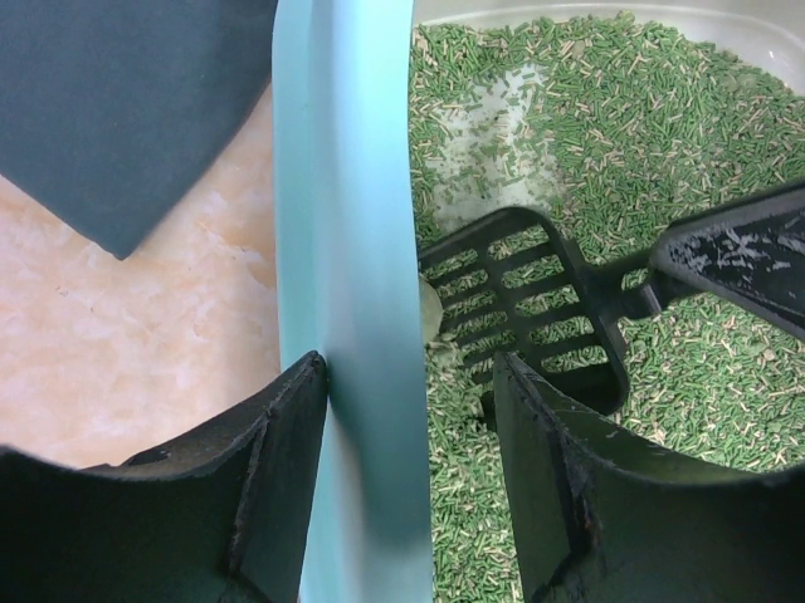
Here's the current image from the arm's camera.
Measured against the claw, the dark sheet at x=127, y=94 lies left.
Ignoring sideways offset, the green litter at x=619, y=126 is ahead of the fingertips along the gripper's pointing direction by 17.1 cm.
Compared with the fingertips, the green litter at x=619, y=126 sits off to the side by 11.5 cm right.
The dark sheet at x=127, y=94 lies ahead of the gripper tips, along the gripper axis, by 14.1 cm.
